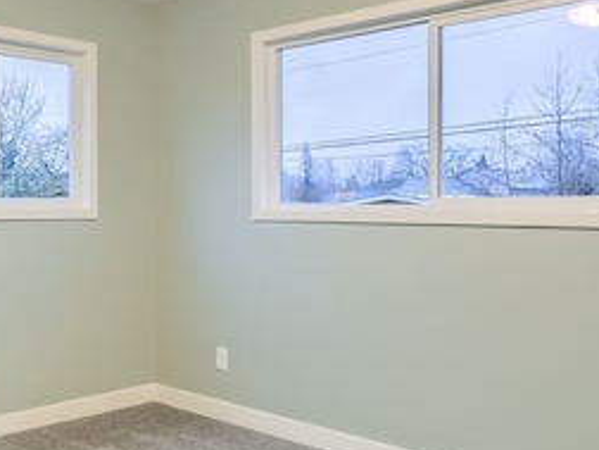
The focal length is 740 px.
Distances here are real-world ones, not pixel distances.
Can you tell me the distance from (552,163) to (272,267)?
4.42 ft

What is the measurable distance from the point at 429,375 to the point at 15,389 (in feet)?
6.48

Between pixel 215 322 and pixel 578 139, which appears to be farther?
pixel 215 322

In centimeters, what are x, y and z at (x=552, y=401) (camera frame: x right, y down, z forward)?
(91, 67, 311)

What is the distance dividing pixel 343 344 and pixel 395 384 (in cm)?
30

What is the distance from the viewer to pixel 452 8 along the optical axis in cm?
337

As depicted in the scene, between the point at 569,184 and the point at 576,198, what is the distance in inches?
2.8

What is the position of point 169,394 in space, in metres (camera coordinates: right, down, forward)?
(-0.76, 0.99, 4.27)

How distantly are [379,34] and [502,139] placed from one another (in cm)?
76

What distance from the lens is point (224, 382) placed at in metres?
4.03

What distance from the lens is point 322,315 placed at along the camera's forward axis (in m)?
3.68

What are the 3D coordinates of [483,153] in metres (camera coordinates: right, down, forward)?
(0.73, -0.30, 3.37)

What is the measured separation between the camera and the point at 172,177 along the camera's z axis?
13.9 ft

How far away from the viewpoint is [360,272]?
3.56m

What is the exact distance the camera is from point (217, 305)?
406cm

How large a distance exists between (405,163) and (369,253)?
440 millimetres

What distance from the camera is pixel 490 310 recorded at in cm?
323

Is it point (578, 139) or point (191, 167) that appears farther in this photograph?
point (191, 167)

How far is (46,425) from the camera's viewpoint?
368 cm

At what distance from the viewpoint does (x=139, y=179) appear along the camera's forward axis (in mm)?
4228

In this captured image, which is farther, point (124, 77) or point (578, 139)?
point (124, 77)
